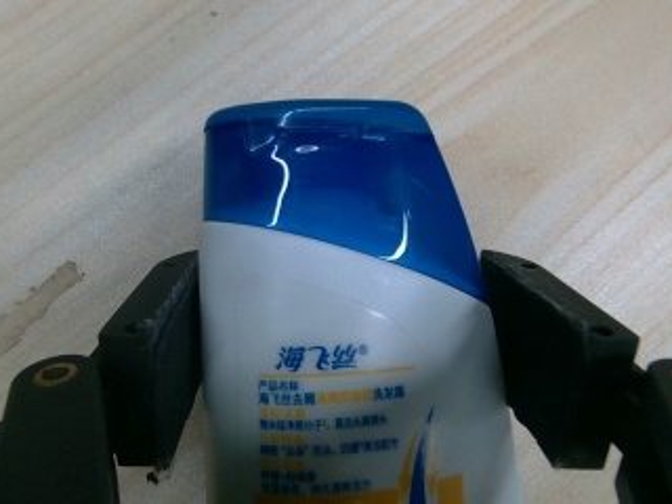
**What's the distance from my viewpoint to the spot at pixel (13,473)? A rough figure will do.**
About 0.05 m

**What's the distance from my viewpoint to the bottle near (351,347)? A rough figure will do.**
About 0.07 m

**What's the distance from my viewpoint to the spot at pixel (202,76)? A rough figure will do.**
About 0.11 m

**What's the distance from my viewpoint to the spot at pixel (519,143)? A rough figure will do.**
About 0.11 m

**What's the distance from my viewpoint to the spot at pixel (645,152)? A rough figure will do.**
About 0.12 m

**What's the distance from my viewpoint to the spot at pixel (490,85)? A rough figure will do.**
About 0.11 m

